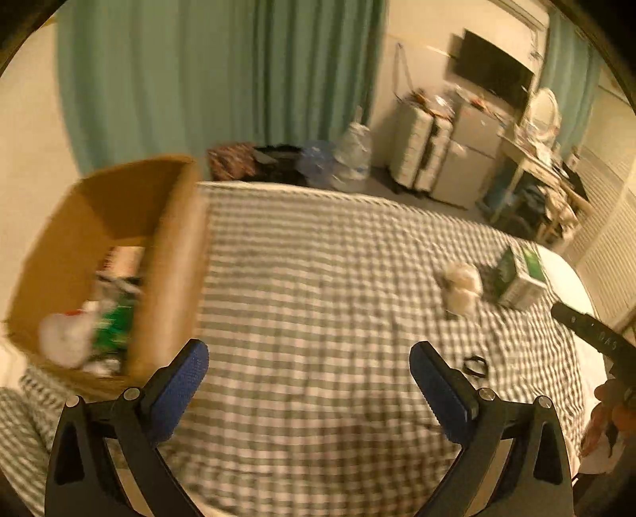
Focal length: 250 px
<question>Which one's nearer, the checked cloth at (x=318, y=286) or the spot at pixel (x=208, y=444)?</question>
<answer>The spot at pixel (x=208, y=444)</answer>
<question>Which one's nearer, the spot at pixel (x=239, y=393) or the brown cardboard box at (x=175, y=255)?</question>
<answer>The brown cardboard box at (x=175, y=255)</answer>
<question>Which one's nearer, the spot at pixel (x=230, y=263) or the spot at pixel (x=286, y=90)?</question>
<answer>The spot at pixel (x=230, y=263)</answer>
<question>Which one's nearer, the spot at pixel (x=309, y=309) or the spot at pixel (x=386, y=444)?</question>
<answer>The spot at pixel (x=386, y=444)</answer>
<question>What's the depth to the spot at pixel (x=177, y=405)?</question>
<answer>7.1 centimetres</answer>
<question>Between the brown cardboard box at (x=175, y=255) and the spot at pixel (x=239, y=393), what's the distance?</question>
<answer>15.9 centimetres</answer>
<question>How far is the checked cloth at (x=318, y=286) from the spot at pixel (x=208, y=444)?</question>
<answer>24.2 centimetres</answer>
